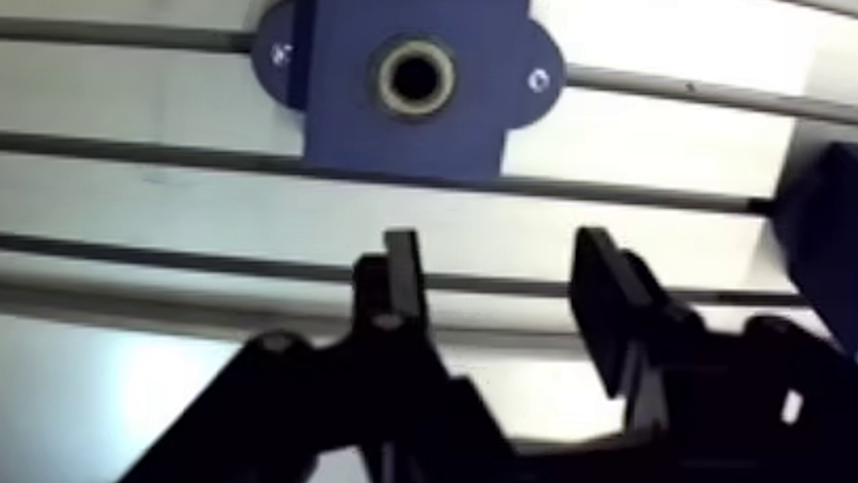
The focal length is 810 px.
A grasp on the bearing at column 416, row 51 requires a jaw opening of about 1.1 inches.
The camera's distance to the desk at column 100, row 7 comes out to 11.7 inches.
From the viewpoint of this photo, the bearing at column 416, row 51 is 11.0 inches away.
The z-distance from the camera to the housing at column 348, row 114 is 11.5 inches.
